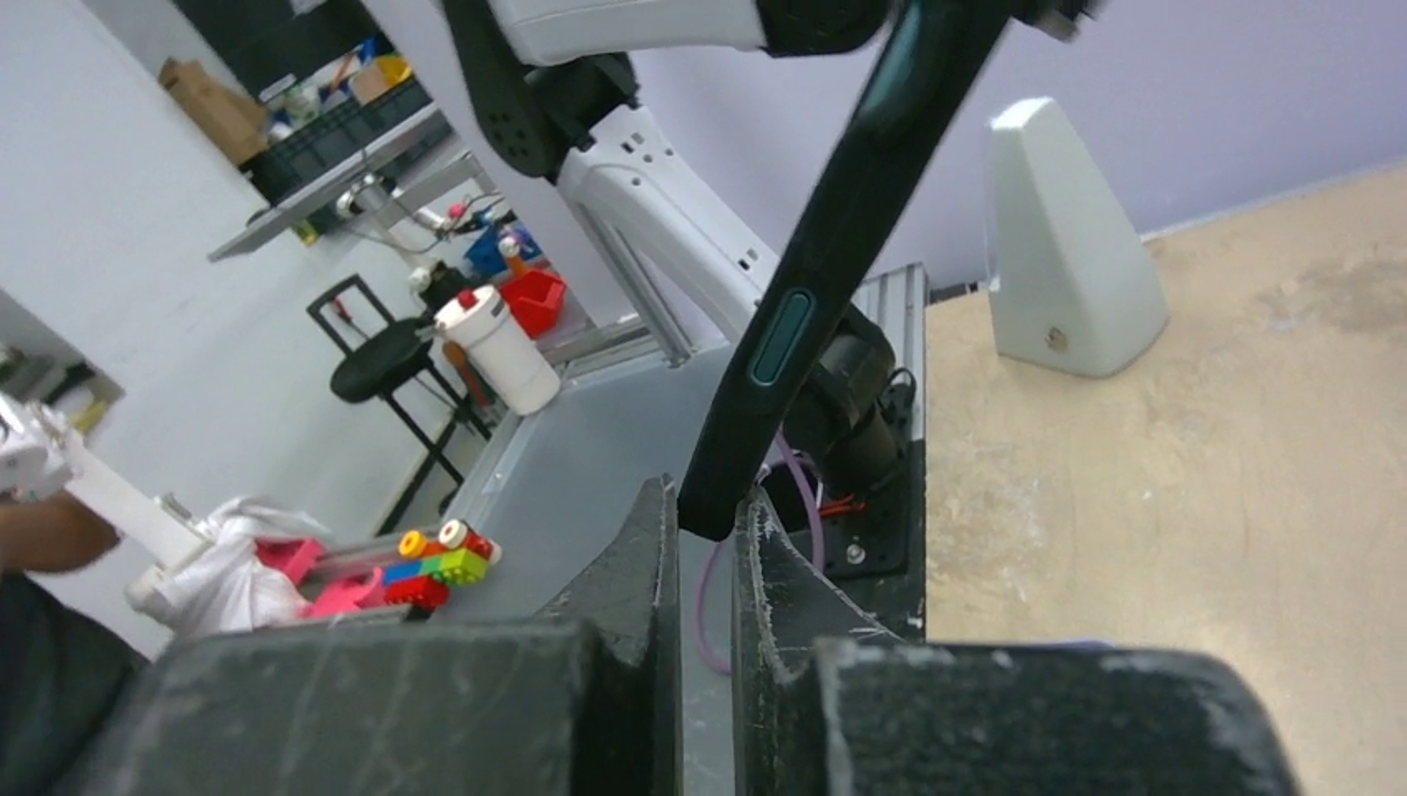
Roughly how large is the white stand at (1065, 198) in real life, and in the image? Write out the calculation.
Physical size ≈ 20.3 cm
Endpoints: (1053, 98), (1088, 376)
Size in pixels = √((1088 − 1053)² + (376 − 98)²) = 280 px
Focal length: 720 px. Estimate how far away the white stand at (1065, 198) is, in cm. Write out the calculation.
Distance from the camera = focal length × physical size / size in pixels = 720 × 20.3 / 280 = 52.2 cm
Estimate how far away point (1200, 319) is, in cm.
53.8
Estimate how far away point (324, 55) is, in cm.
99.4
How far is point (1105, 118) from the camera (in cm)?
63.8
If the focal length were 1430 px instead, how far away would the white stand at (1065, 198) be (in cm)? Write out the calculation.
Distance from the camera = focal length × physical size / size in pixels = 1430 × 20.3 / 280 = 103.7 cm
